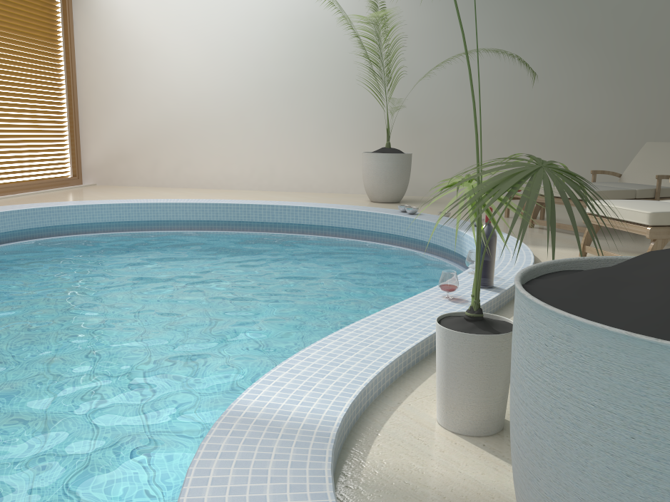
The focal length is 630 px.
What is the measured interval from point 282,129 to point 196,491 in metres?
8.31

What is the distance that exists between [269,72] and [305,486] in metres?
8.47

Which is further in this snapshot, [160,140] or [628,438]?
[160,140]

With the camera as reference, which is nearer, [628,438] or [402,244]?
[628,438]

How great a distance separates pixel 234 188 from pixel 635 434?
30.0 ft

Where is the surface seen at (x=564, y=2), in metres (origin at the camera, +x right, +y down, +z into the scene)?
(3.08, -3.34, 8.53)

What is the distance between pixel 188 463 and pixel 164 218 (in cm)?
528

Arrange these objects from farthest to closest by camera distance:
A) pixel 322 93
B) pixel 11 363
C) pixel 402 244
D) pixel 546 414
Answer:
pixel 322 93
pixel 402 244
pixel 11 363
pixel 546 414

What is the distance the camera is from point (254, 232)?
23.8 feet

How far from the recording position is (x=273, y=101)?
9344 mm

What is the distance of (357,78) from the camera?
911 centimetres

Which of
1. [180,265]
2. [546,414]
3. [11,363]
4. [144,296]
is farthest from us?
[180,265]

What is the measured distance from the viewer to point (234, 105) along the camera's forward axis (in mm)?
9437

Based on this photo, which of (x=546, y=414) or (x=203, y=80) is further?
(x=203, y=80)

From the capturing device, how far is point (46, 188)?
357 inches

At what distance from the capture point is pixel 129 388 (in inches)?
111

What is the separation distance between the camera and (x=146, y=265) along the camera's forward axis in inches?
213

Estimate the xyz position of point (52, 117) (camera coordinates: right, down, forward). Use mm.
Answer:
(-4256, -2014, 9577)

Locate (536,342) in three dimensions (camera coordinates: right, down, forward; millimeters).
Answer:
(306, 139, 956)

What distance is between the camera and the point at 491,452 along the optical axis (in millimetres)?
1799

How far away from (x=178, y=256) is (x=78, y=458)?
146 inches

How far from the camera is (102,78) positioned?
9.66 m

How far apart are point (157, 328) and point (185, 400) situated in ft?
3.53
